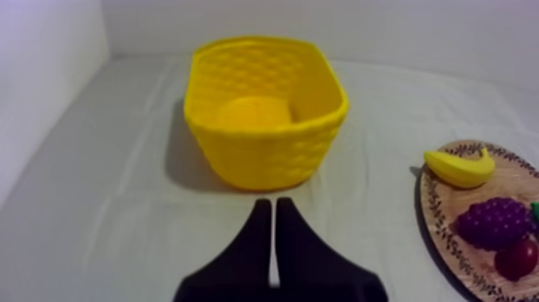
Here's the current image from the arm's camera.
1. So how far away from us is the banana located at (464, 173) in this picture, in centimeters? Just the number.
38.4
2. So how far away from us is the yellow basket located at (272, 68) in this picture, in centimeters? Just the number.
50.3
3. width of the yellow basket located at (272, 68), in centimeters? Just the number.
18.2
